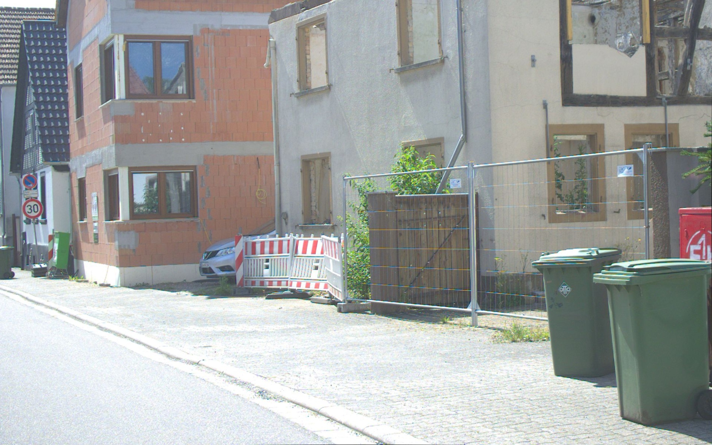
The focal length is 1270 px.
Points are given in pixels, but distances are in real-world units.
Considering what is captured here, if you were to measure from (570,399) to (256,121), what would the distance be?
2079 centimetres

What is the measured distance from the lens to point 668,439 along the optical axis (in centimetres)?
808

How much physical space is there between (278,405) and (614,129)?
10.3 meters

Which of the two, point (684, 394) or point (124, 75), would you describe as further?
point (124, 75)

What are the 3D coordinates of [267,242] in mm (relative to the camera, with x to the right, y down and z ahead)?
(-1657, 469, 24334)

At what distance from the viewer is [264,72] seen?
29827 millimetres

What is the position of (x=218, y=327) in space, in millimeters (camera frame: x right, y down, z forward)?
(-1893, 1532, 17874)

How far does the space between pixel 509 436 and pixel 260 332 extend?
343 inches

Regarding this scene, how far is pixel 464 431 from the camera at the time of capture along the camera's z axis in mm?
8703

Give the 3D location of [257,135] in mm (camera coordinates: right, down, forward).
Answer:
(-2243, -1916, 29759)

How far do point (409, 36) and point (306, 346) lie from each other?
25.2 feet

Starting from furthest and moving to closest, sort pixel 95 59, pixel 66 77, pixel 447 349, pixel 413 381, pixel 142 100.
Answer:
pixel 66 77 > pixel 95 59 > pixel 142 100 > pixel 447 349 > pixel 413 381

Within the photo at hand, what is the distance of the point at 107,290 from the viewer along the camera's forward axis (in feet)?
91.6

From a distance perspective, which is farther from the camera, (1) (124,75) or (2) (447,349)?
(1) (124,75)

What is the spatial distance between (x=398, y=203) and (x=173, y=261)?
487 inches

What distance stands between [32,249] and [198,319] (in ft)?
93.9

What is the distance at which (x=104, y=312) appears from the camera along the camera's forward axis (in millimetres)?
21823

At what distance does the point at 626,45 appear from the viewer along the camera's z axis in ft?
76.5

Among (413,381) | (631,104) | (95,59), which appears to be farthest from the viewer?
(95,59)

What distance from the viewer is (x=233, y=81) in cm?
2958

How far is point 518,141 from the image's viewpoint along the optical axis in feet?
60.9

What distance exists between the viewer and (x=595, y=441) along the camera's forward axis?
8.07 meters
